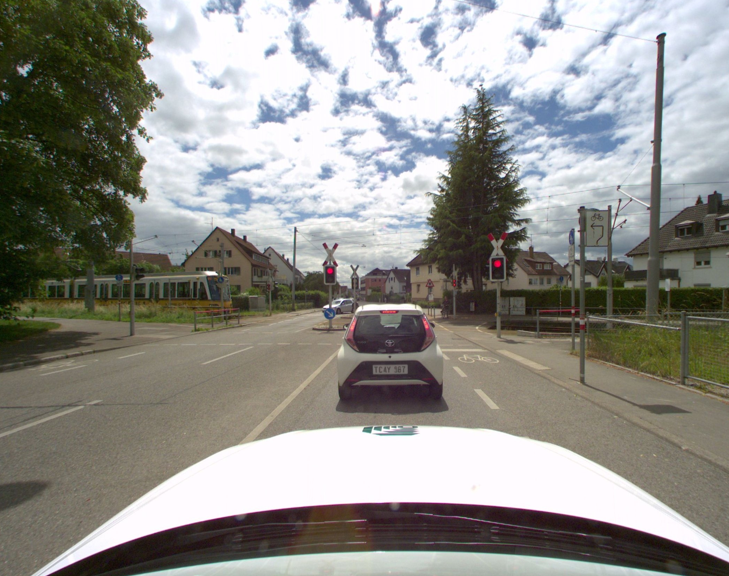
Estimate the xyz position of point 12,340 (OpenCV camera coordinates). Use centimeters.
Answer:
(-1230, 185, 1269)

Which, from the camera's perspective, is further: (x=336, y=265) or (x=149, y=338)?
(x=336, y=265)

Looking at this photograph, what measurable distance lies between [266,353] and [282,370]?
2.75 meters

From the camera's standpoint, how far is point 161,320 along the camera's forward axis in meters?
22.0

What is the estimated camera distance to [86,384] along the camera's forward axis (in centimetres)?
673

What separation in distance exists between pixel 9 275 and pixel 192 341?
27.9ft

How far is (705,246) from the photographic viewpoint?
94.2 feet

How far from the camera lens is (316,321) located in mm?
24455

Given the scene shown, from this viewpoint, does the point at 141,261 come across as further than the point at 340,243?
Yes

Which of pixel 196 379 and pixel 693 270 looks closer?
pixel 196 379

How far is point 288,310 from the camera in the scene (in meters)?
39.3

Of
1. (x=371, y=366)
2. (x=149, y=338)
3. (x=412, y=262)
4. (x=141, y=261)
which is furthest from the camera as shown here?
(x=141, y=261)

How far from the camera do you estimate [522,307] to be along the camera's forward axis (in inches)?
865

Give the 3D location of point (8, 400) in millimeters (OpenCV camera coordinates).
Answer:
(-5634, 1781, 5719)

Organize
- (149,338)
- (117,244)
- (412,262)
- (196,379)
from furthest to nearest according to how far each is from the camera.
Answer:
(412,262) > (117,244) > (149,338) > (196,379)

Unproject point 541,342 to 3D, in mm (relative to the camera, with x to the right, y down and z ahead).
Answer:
(6182, 1860, 11370)

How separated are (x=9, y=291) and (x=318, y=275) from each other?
185 feet

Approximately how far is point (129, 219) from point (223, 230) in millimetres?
44207

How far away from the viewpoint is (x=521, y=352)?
920cm

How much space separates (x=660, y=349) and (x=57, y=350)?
53.1 ft

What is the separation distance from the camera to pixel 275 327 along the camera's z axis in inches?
753

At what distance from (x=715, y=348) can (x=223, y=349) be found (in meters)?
12.4

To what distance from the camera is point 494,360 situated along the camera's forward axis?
26.9ft
